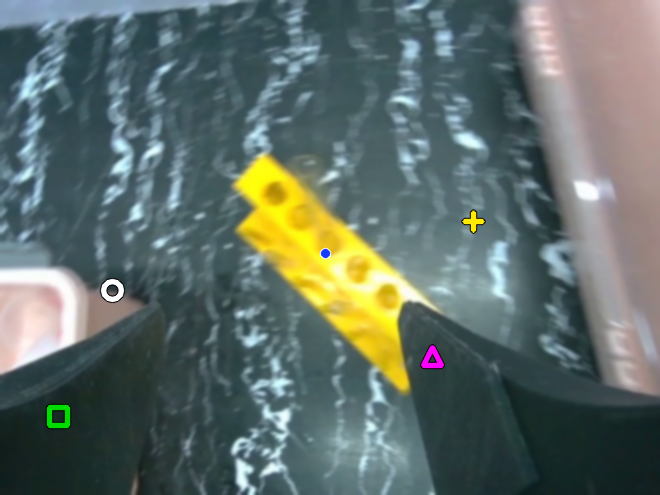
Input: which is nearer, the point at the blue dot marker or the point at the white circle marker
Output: From the camera's viewpoint, the closer of the point at the blue dot marker and the point at the white circle marker is the point at the blue dot marker.
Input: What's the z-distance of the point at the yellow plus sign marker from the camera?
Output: In this image, the depth of the point at the yellow plus sign marker is roughly 443 mm.
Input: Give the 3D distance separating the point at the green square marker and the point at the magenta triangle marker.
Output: The direct distance between the point at the green square marker and the point at the magenta triangle marker works out to 86 mm.
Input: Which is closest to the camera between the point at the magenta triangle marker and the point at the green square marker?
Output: Weighing the point at the magenta triangle marker against the point at the green square marker for camera distance, the nearer is the point at the green square marker.
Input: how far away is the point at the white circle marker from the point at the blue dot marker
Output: The direct distance between the point at the blue dot marker and the point at the white circle marker works out to 277 mm.
